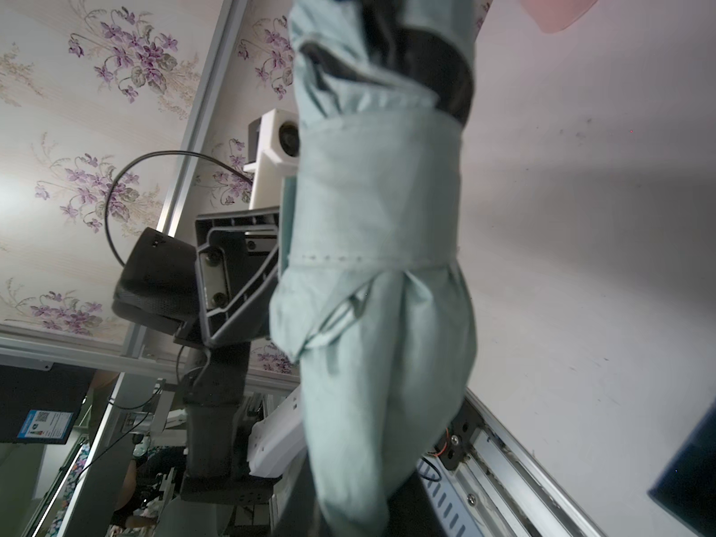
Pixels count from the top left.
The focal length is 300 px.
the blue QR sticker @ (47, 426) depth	55.6 centimeters.
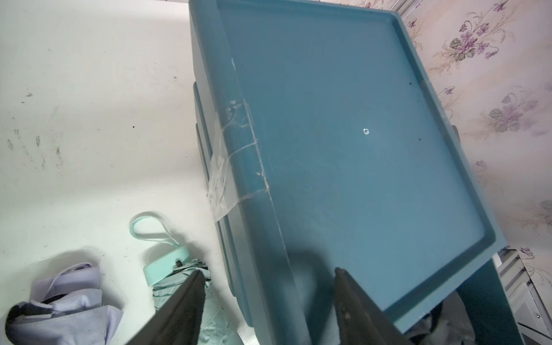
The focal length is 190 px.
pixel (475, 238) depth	14.4 centimeters.
